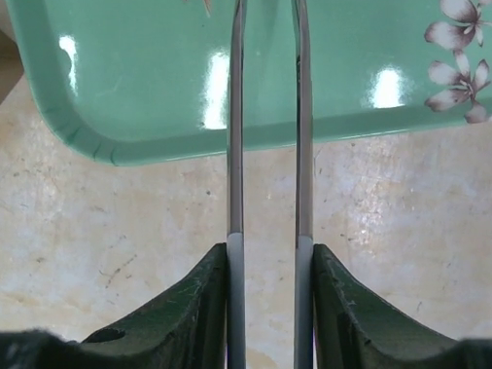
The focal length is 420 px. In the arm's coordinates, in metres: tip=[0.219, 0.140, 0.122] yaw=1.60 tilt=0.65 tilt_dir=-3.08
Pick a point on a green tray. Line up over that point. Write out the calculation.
Green tray: pixel (460, 39)
Going straight down, the gripper lands at: (280, 188)
Error right in the picture ≈ 0.099 m
Error up in the picture ≈ 0.085 m
Picture right, in the arm's axes = (cos(yaw), sin(yaw)) = (cos(1.60), sin(1.60)) = (-0.029, 1.000)
Picture up, in the arm's axes = (-sin(yaw), cos(yaw)) = (-1.000, -0.029)
Move = error right · picture right + error up · picture up = 0.099 · (-0.029, 1.000) + 0.085 · (-1.000, -0.029) = (-0.088, 0.097) m
New position = tip + move = (0.219, 0.140) + (-0.088, 0.097) = (0.131, 0.237) m
Length of the move = √((-0.088)² + 0.097²) = 0.131 m
Lined up before moving (within 0.02 m)? 0.131 ≥ 0.02, so no
